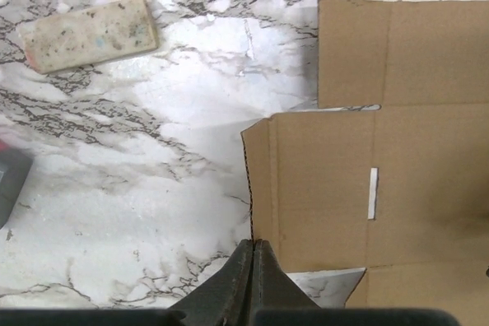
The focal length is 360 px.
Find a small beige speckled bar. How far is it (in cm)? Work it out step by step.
Position in the image: (95, 34)
Endpoints: (25, 50), (152, 21)
Size in pixels = √((152 − 25)² + (50 − 21)²) = 130 px
Actual size ≈ 5.4 cm
Distance = focal length × actual size ÷ size in pixels = 360 × 5.4 ÷ 130 = 15.0 cm
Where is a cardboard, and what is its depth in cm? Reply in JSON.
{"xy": [488, 76], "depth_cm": 17.8}
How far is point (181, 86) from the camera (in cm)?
16.8
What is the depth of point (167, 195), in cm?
18.5
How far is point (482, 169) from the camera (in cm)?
19.5
